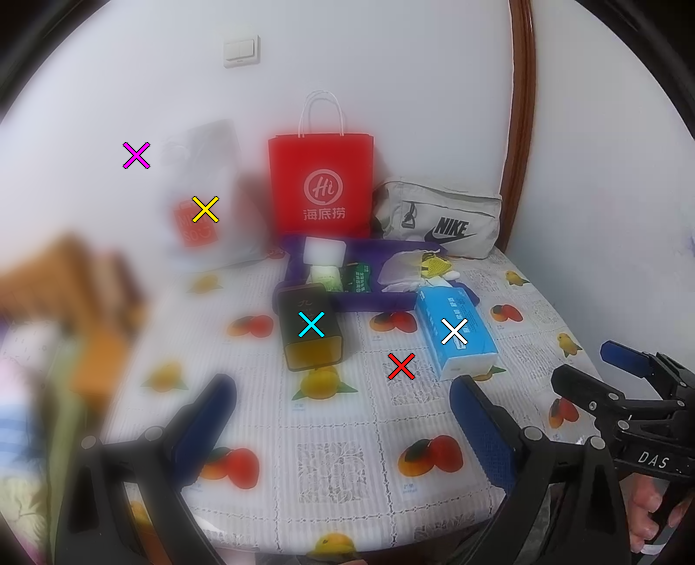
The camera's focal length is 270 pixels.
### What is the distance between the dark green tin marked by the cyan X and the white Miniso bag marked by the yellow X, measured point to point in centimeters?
31.9 cm

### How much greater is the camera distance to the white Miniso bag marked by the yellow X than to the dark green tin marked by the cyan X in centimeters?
8.5 cm

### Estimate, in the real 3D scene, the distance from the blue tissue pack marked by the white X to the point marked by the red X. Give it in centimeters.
9.5 cm

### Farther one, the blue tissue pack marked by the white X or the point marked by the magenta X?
The point marked by the magenta X

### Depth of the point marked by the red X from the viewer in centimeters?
38.6 cm

